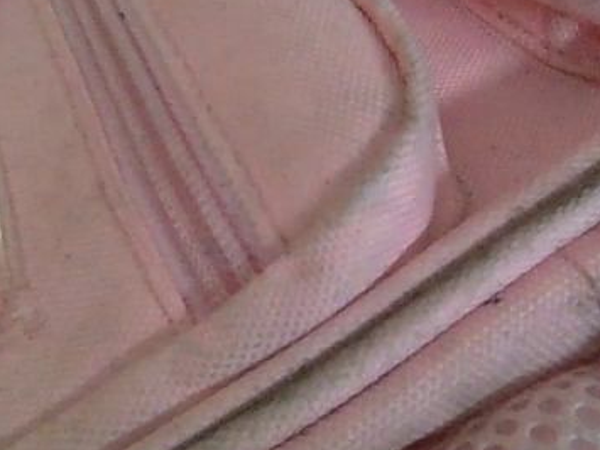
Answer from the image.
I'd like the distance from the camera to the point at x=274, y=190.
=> 7.1 centimeters.
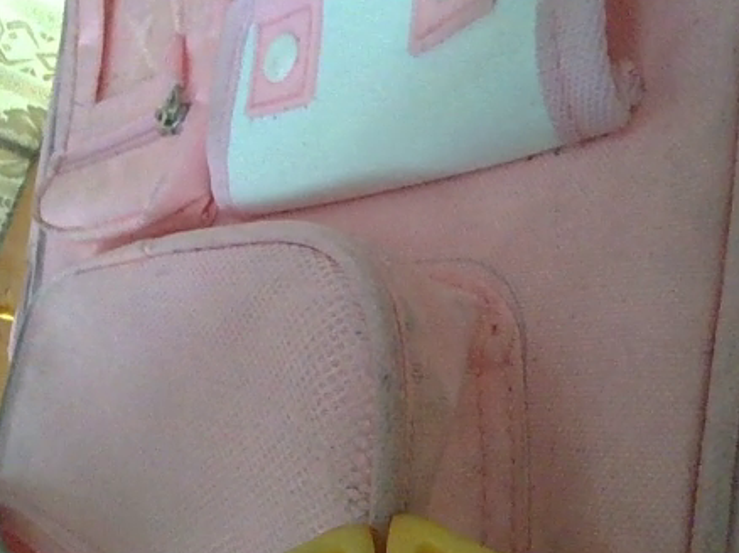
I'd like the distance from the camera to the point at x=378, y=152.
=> 14.4 centimeters.
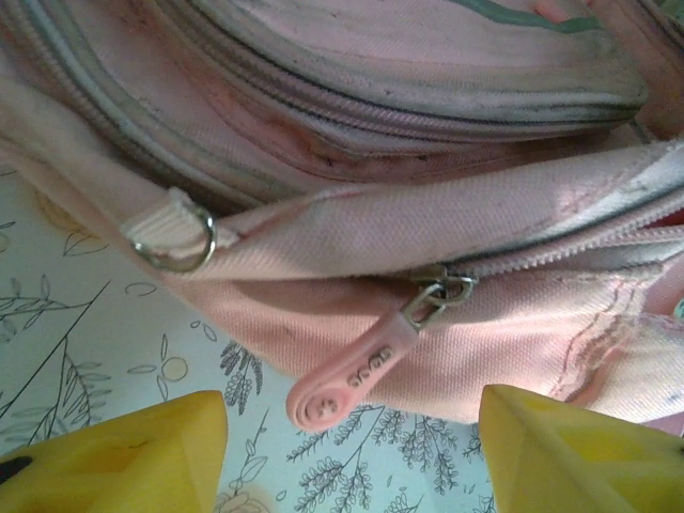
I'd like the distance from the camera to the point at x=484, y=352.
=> 11.6 centimeters.
